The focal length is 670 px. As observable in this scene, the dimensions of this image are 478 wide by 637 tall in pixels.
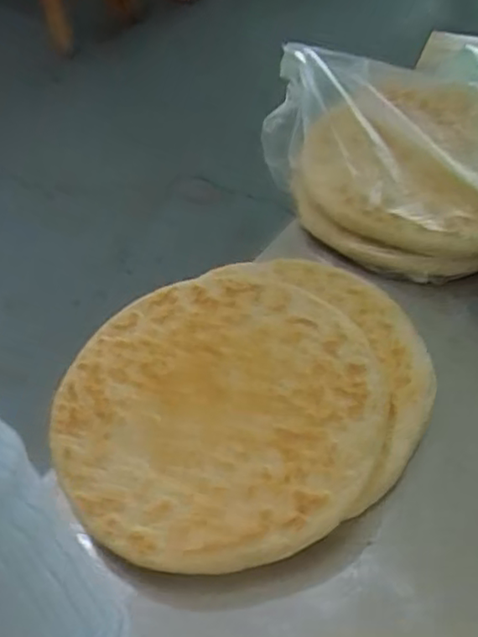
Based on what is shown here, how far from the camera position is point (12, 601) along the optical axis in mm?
243

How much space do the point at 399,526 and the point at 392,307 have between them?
180mm

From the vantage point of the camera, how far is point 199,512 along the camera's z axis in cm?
46.5

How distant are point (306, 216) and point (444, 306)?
0.156 m

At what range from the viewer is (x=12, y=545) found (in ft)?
0.814

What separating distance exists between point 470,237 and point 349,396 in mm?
190

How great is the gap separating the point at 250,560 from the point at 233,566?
0.012 metres

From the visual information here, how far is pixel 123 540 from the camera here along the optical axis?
0.458m

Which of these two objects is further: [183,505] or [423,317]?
[423,317]

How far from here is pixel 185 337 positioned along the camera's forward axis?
0.552 m

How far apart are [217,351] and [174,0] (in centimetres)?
200.6

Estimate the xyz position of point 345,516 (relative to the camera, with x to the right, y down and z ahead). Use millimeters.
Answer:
(76, 142, 468)

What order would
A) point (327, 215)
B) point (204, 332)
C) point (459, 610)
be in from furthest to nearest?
point (327, 215), point (204, 332), point (459, 610)

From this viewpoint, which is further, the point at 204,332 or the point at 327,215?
the point at 327,215

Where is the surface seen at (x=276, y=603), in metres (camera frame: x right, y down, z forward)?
(0.027, 0.205, 0.468)

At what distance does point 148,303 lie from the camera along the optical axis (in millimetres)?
575

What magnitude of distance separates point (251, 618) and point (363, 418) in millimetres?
165

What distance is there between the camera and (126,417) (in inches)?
20.41

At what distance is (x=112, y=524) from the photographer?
1.535 feet

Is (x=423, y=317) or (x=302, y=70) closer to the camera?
(x=423, y=317)

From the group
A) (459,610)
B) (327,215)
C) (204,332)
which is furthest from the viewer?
(327,215)

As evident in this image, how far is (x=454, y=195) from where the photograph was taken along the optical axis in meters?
0.588

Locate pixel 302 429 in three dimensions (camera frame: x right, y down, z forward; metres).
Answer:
(0.048, 0.083, 0.493)
